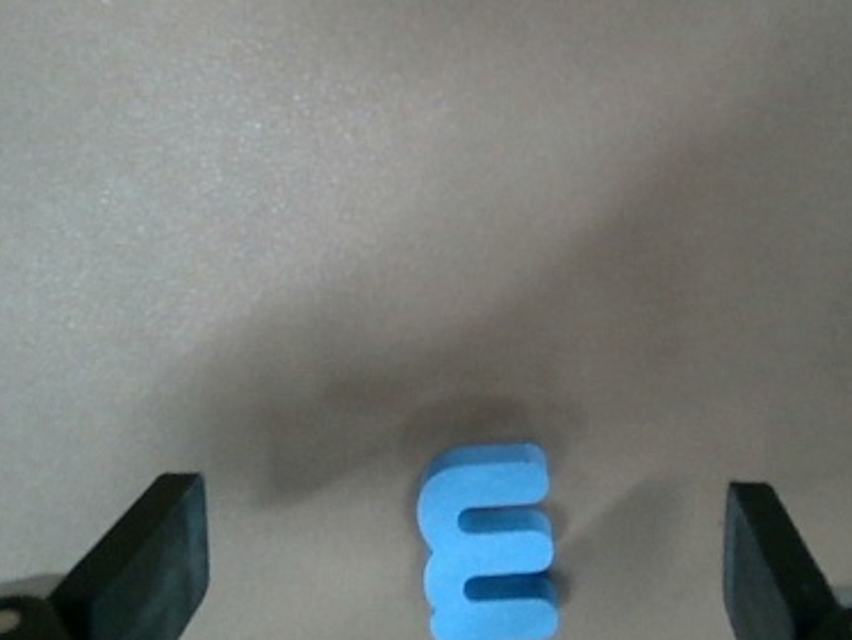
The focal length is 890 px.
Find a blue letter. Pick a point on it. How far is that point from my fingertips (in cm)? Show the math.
Where the fingertips would meet: pixel (466, 523), depth ≈ 16.4 cm
Blue letter: pixel (490, 547), depth ≈ 16.1 cm
Forward = object depth - fingertip depth = 16.1 - 16.4 = -0.3 cm
Right of the fingertips ≈ 0.5 cm
Down from the fingertips ≈ 0.3 cm
Straight-line distance = √(forward² + right² + down²) = √((-0.3)² + 0.5² + 0.3²) = 0.7 cm
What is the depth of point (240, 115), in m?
0.155
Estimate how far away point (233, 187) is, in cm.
15.8
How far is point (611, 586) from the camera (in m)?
0.171
